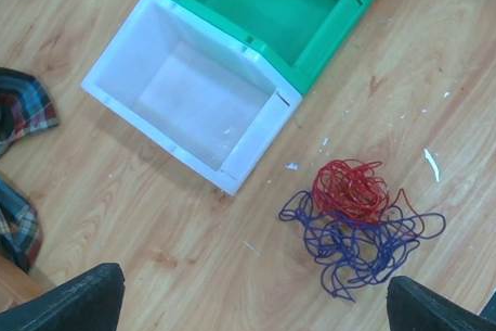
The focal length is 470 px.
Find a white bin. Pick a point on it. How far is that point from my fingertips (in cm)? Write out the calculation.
Where the fingertips would meet: pixel (253, 278), depth ≈ 14.9 cm
White bin: pixel (181, 79), depth ≈ 52.4 cm
Ahead = object depth − fingertip depth = 52.4 − 14.9 = 37.5 cm
Right of the fingertips ≈ -8.2 cm
Down from the fingertips ≈ -17.5 cm
Total distance = √(ahead² + right² + down²) = √(37.5² + (-8.2)² + (-17.5)²) = 42.2 cm
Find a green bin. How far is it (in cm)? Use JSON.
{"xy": [286, 2], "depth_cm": 50.8}
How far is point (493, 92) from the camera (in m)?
0.45
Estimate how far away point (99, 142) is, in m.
0.54
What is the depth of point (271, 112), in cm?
45.3
